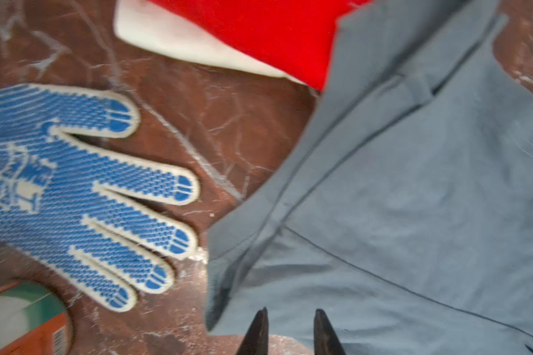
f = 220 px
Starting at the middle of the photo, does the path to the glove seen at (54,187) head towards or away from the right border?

Away from.

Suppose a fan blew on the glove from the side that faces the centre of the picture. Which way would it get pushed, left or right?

Left.

